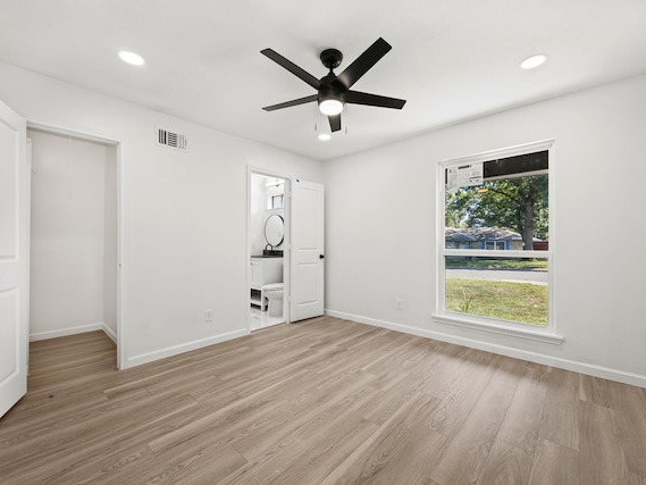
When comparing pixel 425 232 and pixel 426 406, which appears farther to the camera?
pixel 425 232

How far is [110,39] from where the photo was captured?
207cm

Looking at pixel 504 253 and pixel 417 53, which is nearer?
pixel 417 53

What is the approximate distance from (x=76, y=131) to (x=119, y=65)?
761 mm

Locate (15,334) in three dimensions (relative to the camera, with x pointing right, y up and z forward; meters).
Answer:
(-2.31, -0.69, 2.27)

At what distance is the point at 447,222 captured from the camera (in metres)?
3.63

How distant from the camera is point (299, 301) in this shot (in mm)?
4482

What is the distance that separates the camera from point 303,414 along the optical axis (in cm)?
207

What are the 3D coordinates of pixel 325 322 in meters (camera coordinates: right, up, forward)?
(0.04, -1.21, 4.47)

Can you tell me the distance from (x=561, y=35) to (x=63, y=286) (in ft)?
18.9

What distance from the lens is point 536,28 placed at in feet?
6.16

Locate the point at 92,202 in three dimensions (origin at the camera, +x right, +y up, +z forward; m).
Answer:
(-3.20, 0.55, 4.17)

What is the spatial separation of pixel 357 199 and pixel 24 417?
3.99 metres

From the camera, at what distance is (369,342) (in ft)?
11.6

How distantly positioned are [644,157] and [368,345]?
10.1ft

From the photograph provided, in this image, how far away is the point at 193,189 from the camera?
3.38 meters

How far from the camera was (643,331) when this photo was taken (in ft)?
7.69

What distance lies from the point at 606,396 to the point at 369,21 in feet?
10.7

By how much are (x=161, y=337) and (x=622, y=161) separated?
15.2 ft

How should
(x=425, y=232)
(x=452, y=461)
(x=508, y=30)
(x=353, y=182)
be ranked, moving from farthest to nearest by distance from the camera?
(x=353, y=182) → (x=425, y=232) → (x=508, y=30) → (x=452, y=461)

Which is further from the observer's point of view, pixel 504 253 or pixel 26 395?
pixel 504 253

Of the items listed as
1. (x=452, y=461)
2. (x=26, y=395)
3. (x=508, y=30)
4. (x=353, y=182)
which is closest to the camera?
(x=452, y=461)

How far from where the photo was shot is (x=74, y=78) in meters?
2.56
